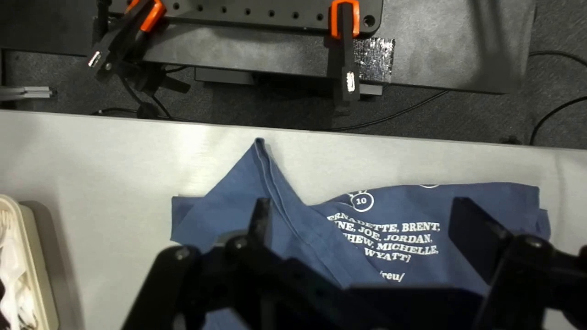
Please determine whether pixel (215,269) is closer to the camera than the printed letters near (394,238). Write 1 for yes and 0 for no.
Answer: 1
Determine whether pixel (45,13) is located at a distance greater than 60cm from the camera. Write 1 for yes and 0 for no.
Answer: 0
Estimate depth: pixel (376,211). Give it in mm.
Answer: Approx. 395mm.
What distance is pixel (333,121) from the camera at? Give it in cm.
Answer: Approx. 114.4cm.
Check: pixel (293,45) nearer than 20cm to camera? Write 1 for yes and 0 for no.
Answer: 0
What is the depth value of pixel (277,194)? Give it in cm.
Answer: Approx. 40.4cm.
